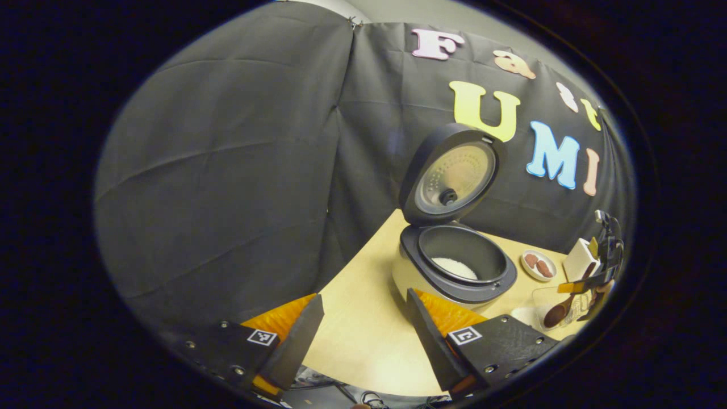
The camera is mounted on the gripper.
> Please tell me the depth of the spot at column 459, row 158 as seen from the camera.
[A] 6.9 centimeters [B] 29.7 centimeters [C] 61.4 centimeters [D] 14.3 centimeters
[B] 29.7 centimeters
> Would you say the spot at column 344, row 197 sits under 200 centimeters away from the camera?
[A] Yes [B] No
[A] Yes
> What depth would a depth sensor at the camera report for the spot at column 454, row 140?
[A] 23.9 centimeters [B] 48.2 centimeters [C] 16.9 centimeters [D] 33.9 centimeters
[A] 23.9 centimeters
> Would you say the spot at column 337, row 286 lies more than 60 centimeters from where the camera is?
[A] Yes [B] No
[B] No
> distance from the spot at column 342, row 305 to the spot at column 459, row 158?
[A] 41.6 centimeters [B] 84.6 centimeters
[A] 41.6 centimeters
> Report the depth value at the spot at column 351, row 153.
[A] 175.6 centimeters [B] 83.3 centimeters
[B] 83.3 centimeters
